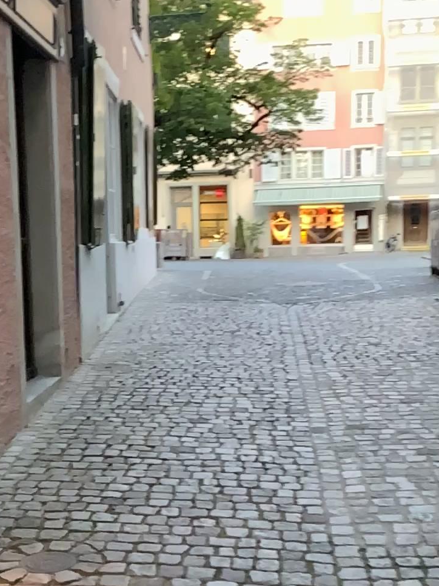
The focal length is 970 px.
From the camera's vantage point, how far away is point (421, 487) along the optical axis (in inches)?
159

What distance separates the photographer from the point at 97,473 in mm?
4297

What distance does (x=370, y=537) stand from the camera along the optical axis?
3.51 metres

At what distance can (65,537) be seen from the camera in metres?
3.49

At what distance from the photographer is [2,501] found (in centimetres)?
386

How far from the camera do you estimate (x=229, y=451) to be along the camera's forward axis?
468cm
